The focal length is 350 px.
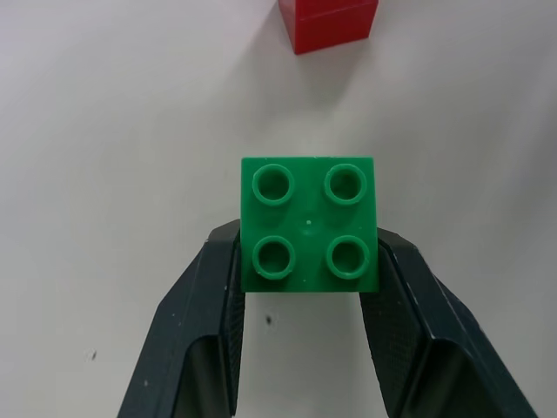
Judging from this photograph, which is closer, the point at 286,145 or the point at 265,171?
the point at 265,171

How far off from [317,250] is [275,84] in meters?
0.085

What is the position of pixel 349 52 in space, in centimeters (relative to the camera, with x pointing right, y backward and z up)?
(2.9, -13.9, 6.4)

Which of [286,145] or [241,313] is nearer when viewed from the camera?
[241,313]

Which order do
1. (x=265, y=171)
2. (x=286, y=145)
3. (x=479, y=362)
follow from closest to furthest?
(x=479, y=362)
(x=265, y=171)
(x=286, y=145)

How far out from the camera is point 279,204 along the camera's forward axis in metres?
0.079

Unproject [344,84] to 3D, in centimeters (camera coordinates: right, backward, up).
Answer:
(2.6, -13.6, 5.0)

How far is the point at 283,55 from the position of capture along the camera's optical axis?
0.142m

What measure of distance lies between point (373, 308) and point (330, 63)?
0.329ft

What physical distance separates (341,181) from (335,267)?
0.068 ft

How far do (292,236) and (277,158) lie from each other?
0.019m

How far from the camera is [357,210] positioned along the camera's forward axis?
0.267ft

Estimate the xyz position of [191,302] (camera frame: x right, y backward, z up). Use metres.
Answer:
(-0.016, -0.064, -0.017)

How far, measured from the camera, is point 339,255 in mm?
81

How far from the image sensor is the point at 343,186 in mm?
83

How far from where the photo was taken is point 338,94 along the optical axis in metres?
0.135

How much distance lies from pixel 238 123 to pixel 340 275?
0.265 ft

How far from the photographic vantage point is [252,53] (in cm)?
14.3

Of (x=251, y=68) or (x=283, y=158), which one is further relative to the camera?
(x=251, y=68)

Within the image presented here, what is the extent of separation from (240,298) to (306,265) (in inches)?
0.68

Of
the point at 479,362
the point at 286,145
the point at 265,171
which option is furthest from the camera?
the point at 286,145

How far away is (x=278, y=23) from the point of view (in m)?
0.146

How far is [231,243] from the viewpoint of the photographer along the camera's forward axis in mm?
79
